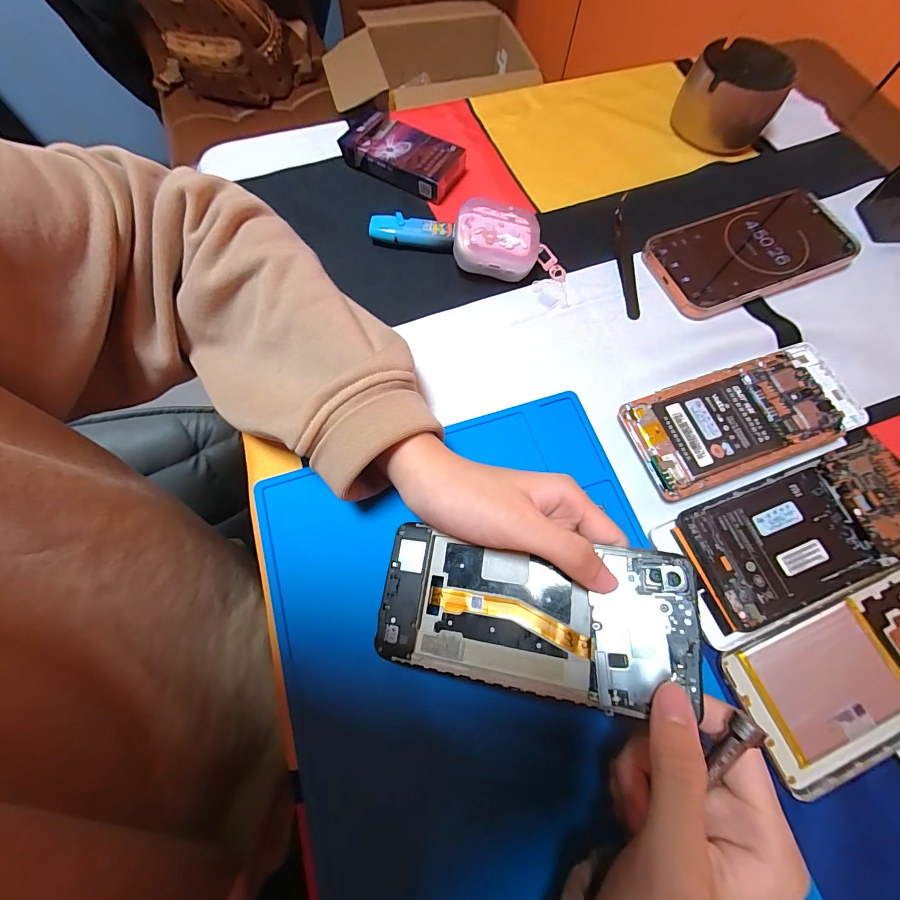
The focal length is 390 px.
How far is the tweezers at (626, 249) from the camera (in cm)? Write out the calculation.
Edge pixels: (620, 196), (634, 320)
Real span across the view ≈ 10.5 cm
Span in pixels = √((634 - 620)² + (320 - 196)²) = 125 px
Distance = focal length · real span / span in pixels = 390 · 10.5 / 125 = 32.8 cm
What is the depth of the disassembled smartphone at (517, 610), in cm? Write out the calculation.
Edge pixels: (379, 607), (701, 645)
Real span across the view ≈ 15.9 cm
Span in pixels = √((701 - 379)² + (645 - 607)²) = 324 px
Distance = focal length · real span / span in pixels = 390 · 15.9 / 324 = 19.1 cm
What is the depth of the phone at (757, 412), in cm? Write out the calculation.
Edge pixels: (640, 459), (841, 384)
Real span across the view ≈ 14.9 cm
Span in pixels = √((841 - 640)² + (459 - 384)²) = 215 px
Distance = focal length · real span / span in pixels = 390 · 14.9 / 215 = 27.0 cm
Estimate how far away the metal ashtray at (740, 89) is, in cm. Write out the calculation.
Edge pixels: (764, 41), (699, 150)
Real span across the view ≈ 11.8 cm
Span in pixels = √((764 - 699)² + (150 - 41)²) = 127 px
Distance = focal length · real span / span in pixels = 390 · 11.8 / 127 = 36.2 cm
